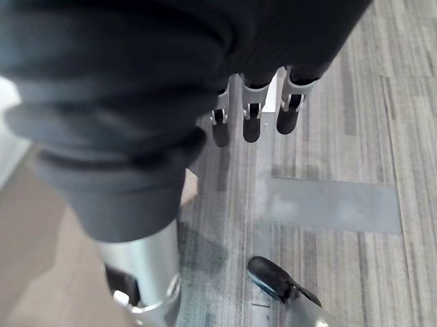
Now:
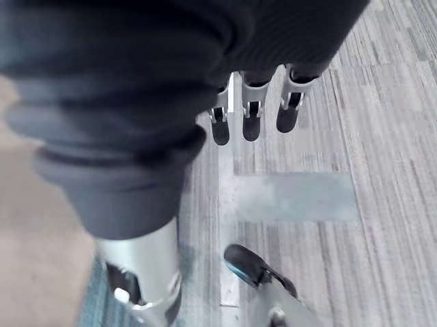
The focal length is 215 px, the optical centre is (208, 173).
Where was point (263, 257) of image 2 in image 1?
[299, 263]
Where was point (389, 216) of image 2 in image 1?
[431, 233]
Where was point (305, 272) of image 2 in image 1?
[340, 280]
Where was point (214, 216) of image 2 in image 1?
[251, 216]
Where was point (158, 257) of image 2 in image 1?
moved
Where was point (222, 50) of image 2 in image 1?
on the gripper
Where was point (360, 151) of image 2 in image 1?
[407, 164]
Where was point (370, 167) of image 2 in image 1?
[416, 182]
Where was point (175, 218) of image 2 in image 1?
on the gripper
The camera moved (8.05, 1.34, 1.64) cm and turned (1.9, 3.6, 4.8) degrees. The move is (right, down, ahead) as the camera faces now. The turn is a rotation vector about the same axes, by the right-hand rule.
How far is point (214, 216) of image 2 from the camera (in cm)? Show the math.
Match in image 1: (251, 216)
Lens distortion: small
With the camera's turn undone = (251, 216) rotated by (-1.9, -3.6, -4.8) degrees = (241, 220)
Parallax in x = 241 − 214 = 27 px
Pixels from centre = 241 − 208 = 33 px
Depth = (focal length × move right − pixels from centre × move ahead) / parallax = (215 × 8.05 − 33 × 1.64) / 27 = (1730.75 − 54.12) / 27 = 1676.63 / 27 = 62.1 cm
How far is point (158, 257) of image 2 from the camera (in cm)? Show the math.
Match in image 1: it moved, so can't triangulate
Depth ≈ 16.1 cm
